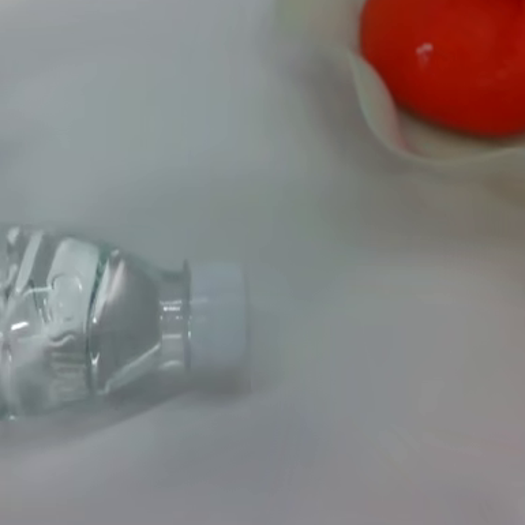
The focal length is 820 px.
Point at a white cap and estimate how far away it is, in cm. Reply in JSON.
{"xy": [218, 291], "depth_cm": 24.3}
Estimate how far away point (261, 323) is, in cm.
28.5
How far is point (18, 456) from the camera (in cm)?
26.0
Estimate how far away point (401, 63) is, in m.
0.31
